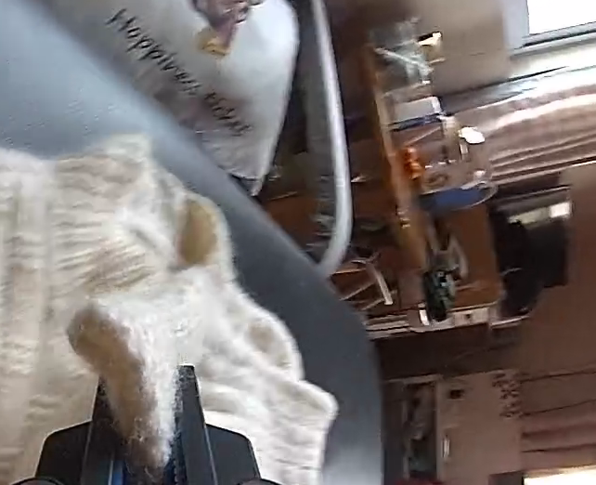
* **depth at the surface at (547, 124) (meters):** 1.61
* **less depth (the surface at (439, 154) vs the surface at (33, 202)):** surface at (33, 202)
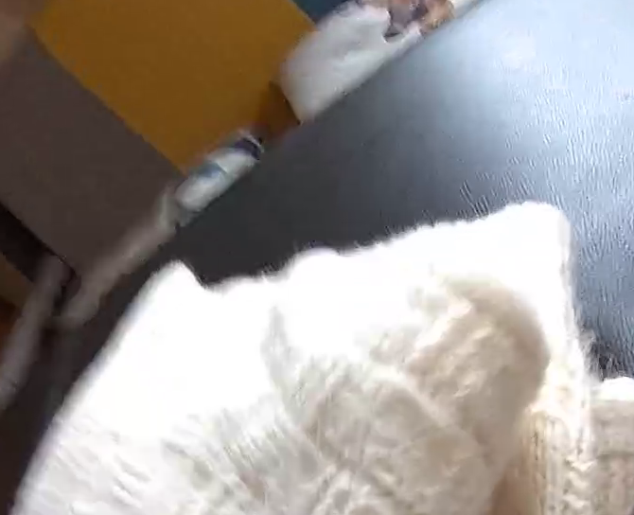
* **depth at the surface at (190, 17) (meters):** 0.99
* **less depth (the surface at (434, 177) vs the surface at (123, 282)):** surface at (434, 177)
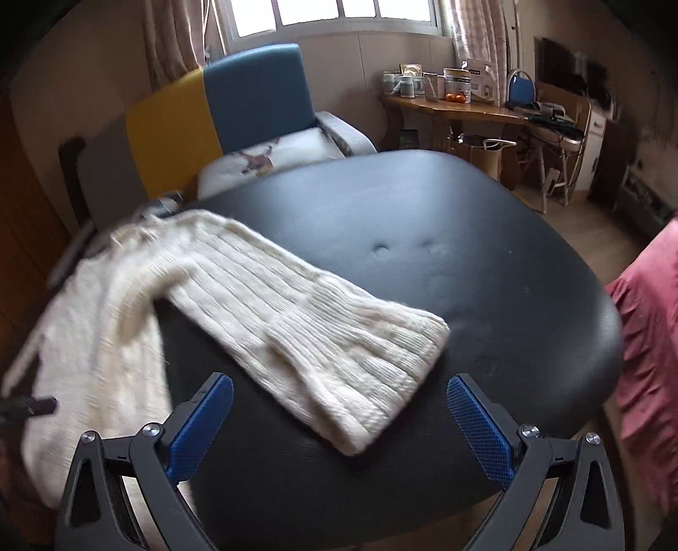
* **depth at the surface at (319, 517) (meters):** 0.13
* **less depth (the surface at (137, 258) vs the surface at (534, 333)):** surface at (534, 333)
